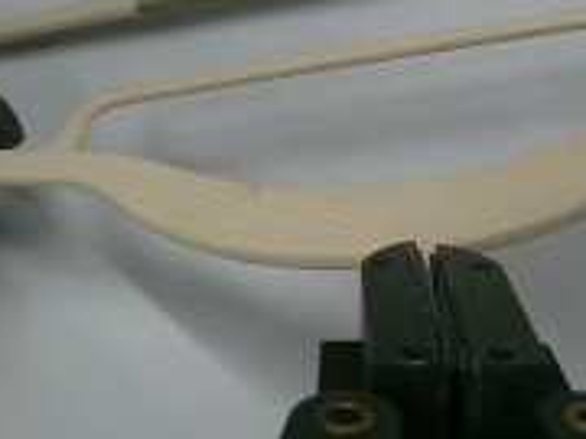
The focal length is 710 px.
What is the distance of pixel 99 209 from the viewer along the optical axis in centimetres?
18.6

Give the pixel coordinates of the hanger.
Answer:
(408, 216)

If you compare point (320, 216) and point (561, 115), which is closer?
point (320, 216)

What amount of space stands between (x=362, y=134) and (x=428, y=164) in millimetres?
20

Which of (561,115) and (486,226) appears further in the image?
(561,115)

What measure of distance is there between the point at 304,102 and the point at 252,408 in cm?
8.3

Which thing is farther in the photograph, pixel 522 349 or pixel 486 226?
pixel 486 226

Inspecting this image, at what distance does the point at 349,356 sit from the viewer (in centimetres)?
8.8

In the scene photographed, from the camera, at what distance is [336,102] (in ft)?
0.611

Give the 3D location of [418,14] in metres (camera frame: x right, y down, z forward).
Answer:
(0.035, -0.057, 0.197)

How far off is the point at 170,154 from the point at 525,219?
0.110 meters

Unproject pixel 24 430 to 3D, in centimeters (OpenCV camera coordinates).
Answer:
(-5.7, 4.6, 15.6)

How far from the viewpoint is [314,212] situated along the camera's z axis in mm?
118

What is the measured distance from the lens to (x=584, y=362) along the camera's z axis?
0.131 m

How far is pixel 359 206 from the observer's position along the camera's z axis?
0.117 meters

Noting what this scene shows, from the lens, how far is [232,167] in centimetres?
18.2

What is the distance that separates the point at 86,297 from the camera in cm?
17.2

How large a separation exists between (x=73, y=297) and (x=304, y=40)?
0.093m
